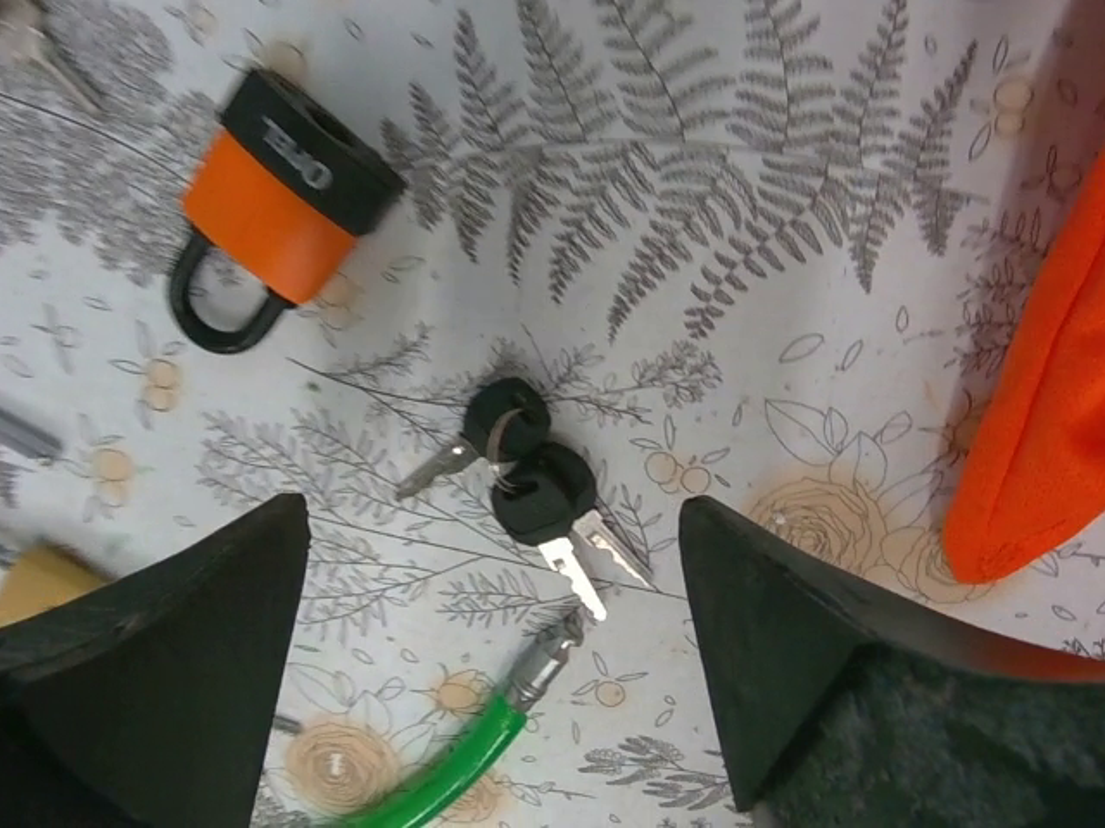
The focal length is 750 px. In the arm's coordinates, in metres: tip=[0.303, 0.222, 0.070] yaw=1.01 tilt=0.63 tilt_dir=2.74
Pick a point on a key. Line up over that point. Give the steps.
Key: pixel (508, 395)
Where the gripper would land: (520, 436)
Offset right in the image ≈ -0.004 m
Offset up in the image ≈ 0.010 m
Image right, in the arm's axes = (cos(yaw), sin(yaw)) = (cos(1.01), sin(1.01)) = (0.532, 0.847)
Image up, in the arm's axes = (-sin(yaw), cos(yaw)) = (-0.847, 0.532)
Move = offset right × image right + offset up × image up = -0.004 × (0.532, 0.847) + 0.010 × (-0.847, 0.532) = (-0.011, 0.002) m
New position = tip + move = (0.303, 0.222) + (-0.011, 0.002) = (0.292, 0.224) m
Distance to move = √((-0.011)² + 0.002²) = 0.011 m
Lined up to begin with (within 0.02 m)? 0.011 < 0.02, so yes
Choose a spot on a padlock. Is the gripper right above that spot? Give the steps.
Padlock: pixel (294, 190)
Where the gripper would land: (520, 436)
Offset right in the image ≈ -0.053 m
Offset up in the image ≈ 0.064 m
Image right, in the arm's axes = (cos(yaw), sin(yaw)) = (cos(1.01), sin(1.01)) = (0.532, 0.847)
Image up, in the arm's axes = (-sin(yaw), cos(yaw)) = (-0.847, 0.532)
Move = offset right × image right + offset up × image up = -0.053 × (0.532, 0.847) + 0.064 × (-0.847, 0.532) = (-0.082, -0.011) m
New position = tip + move = (0.303, 0.222) + (-0.082, -0.011) = (0.221, 0.211) m
Distance to move = √((-0.082)² + (-0.011)²) = 0.083 m
Lined up (within 0.02 m)? 0.083 ≥ 0.02, so no
